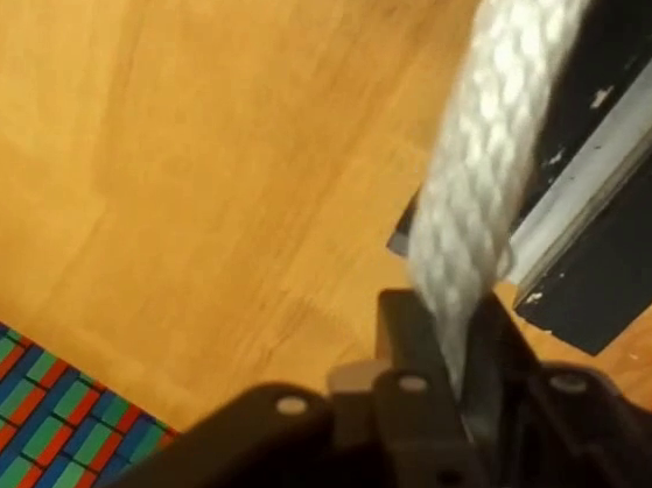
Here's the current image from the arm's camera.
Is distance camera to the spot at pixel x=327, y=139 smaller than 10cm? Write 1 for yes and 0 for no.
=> 0
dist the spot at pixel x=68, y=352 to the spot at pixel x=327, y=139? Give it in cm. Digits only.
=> 22.9
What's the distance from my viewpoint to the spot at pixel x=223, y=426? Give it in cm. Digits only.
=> 11.5
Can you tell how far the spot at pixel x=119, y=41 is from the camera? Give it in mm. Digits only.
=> 317
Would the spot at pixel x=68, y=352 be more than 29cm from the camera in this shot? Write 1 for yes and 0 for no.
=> 1
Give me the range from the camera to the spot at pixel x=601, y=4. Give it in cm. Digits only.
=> 18.6
